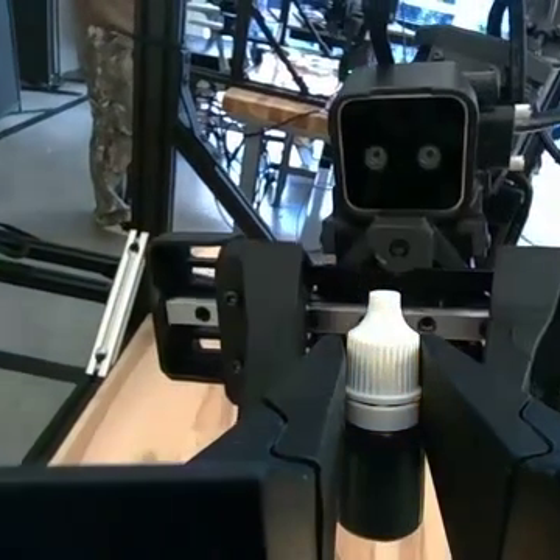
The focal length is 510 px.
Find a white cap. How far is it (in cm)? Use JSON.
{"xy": [385, 341], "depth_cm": 9.4}
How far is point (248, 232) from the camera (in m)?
0.531
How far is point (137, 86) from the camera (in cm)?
45.6
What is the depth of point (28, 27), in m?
3.282
